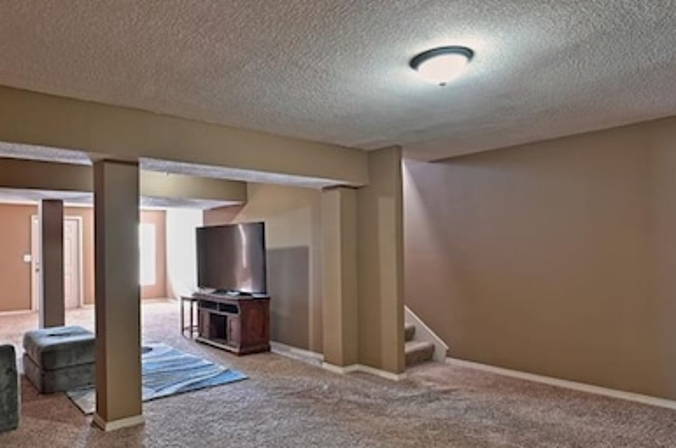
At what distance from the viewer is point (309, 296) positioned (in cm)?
554

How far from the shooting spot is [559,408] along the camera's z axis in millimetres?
4007

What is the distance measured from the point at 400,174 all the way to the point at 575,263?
1714 millimetres

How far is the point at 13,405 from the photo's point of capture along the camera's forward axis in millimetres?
2889

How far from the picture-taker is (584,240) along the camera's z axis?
4.65 m

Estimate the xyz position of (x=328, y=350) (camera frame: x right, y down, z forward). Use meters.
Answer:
(-0.15, 1.35, 5.03)

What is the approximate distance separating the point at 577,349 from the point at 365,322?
1851 mm

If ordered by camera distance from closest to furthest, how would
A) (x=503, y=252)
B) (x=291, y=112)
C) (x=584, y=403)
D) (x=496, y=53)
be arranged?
(x=496, y=53), (x=291, y=112), (x=584, y=403), (x=503, y=252)

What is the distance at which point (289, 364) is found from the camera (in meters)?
5.06

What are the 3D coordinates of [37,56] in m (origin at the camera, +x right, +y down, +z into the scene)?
(-1.54, -0.86, 2.23)

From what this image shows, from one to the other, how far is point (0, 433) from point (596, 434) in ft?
13.2

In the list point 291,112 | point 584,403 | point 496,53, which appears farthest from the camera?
point 584,403

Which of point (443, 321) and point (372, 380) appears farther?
point (443, 321)

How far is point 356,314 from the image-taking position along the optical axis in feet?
16.5

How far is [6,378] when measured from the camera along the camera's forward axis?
2.88m

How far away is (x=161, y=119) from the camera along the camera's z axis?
330cm

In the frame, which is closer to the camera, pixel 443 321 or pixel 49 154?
pixel 49 154

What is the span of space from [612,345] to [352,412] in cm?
233

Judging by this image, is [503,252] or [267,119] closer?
[267,119]

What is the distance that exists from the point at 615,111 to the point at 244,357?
4.12m

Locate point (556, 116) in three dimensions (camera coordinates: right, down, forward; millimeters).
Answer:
(1571, -793, 3996)

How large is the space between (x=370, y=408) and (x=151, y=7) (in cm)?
318

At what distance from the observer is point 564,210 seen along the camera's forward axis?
4.76 m
